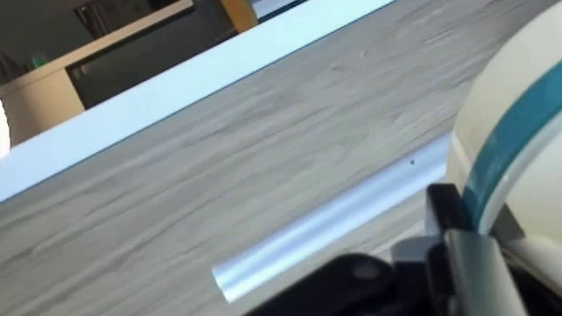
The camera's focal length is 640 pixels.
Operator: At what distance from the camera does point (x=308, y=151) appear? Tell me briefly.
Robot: 1.54 m.
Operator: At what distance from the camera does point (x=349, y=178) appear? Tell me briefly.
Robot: 1.53 m.
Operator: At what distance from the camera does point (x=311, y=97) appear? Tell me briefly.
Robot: 1.57 m.
